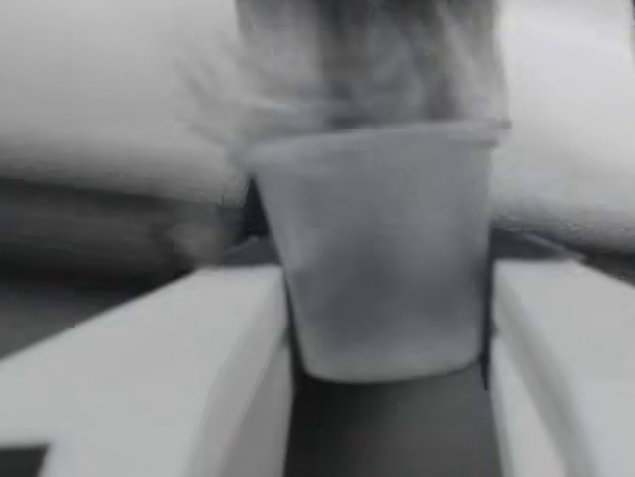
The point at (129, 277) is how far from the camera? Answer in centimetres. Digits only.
60.5
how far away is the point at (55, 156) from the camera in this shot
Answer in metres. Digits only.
0.847
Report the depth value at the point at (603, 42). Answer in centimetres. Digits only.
78.7
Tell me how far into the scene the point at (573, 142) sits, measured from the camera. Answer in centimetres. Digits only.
82.1
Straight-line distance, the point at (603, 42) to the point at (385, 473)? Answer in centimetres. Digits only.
45.9
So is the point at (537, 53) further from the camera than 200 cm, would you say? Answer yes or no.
No
